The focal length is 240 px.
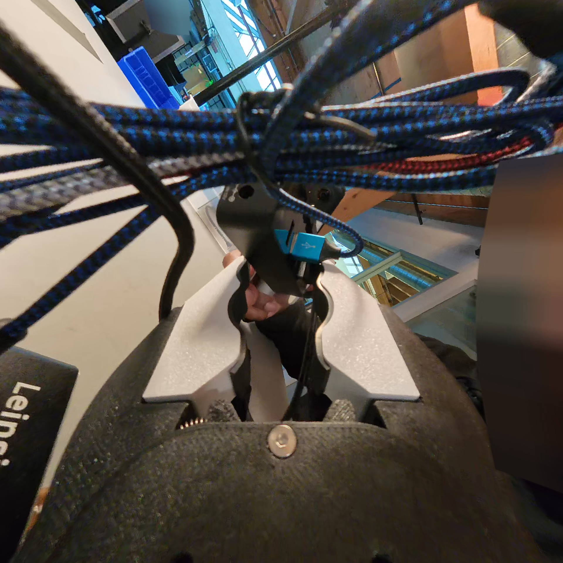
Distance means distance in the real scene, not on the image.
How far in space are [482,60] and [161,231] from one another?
2.621m

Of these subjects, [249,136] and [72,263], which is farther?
[72,263]

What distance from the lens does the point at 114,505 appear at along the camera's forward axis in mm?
42

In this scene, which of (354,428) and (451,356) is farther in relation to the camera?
(451,356)

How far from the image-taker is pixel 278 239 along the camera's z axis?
0.341 feet

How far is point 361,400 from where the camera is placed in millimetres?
64

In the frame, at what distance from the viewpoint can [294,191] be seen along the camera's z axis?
0.164m

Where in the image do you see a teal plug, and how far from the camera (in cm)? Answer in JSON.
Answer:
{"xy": [301, 244], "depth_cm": 12.4}

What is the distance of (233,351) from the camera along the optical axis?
0.246 feet

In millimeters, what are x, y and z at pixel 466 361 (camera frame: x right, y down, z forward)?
(292, 126, 372)

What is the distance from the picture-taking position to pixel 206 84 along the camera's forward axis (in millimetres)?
4968

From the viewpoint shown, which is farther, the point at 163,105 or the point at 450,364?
the point at 163,105

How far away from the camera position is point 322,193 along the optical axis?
0.288 m

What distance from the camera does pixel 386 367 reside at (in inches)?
2.75

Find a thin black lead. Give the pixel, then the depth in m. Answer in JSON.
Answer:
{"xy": [308, 335], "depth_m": 0.420}

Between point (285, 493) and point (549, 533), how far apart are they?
0.337 metres

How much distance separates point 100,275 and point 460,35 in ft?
8.914

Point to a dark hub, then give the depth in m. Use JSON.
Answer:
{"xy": [252, 238], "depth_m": 0.101}

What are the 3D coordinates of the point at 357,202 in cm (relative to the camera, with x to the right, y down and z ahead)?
(57.8, -60.7, 180.9)

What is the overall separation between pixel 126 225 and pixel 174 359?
0.133 feet
